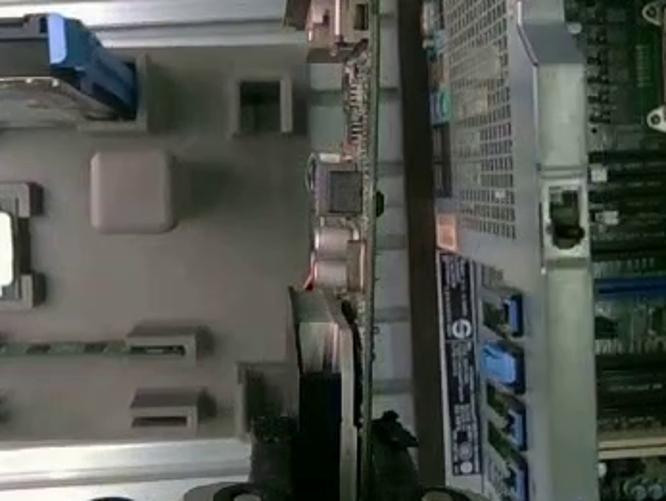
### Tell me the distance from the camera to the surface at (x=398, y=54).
0.406 meters

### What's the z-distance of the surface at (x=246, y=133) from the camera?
0.387 meters

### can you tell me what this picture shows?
a close view from above of a circuit board seen edge-on in the middle, with a grey fixture tray holding parts on the left and an open computer chassis with a perforated metal grille and blue tabs on the right.

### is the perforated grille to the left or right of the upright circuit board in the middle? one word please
right

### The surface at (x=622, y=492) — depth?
0.418 meters

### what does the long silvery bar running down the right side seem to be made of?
metal

